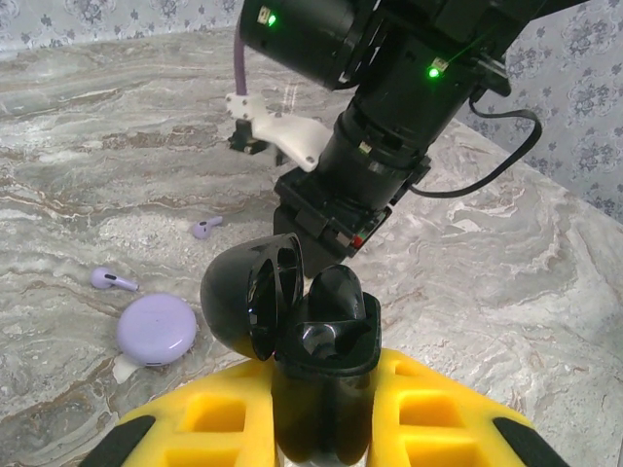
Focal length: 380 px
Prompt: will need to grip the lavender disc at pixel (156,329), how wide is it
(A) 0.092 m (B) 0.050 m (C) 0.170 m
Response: B

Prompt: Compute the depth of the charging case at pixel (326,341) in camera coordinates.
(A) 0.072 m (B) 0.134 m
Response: A

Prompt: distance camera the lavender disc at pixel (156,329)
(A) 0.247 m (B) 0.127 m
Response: A

